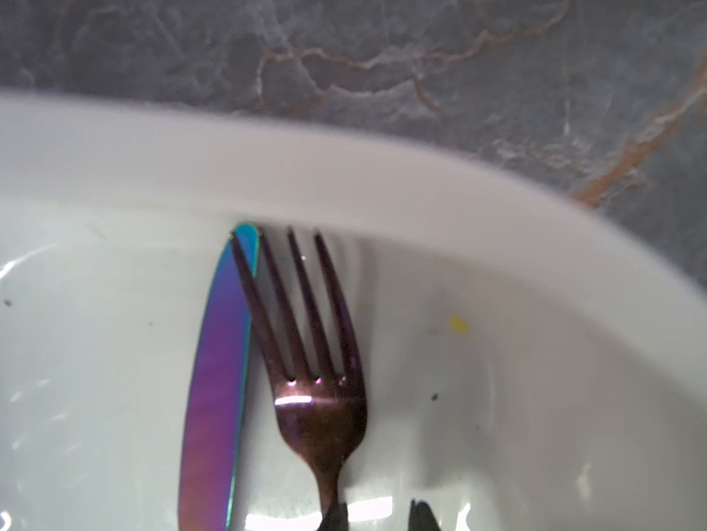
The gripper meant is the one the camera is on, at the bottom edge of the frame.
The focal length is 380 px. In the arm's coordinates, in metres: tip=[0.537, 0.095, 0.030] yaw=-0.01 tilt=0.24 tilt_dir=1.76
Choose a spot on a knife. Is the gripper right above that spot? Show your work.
Knife: at (218, 378)
Where the gripper would land: (373, 495)
Gap right in the picture ≈ -0.038 m
Gap up in the picture ≈ 0.033 m
Picture right, in the arm's axes = (cos(yaw), sin(yaw)) = (cos(-0.01), sin(-0.01)) = (1.000, -0.010)
Picture up, in the arm's axes = (-sin(yaw), cos(yaw)) = (0.010, 1.000)
Move = gap right × picture right + gap up × picture up = -0.038 × (1.000, -0.010) + 0.033 × (0.010, 1.000) = (-0.038, 0.033) m
Goal = tip + move = (0.537, 0.095) + (-0.038, 0.033) = (0.499, 0.128) m
Distance to move = √((-0.038)² + 0.033²) = 0.050 m
Lined up (within 0.02 m)? 0.050 ≥ 0.02, so no
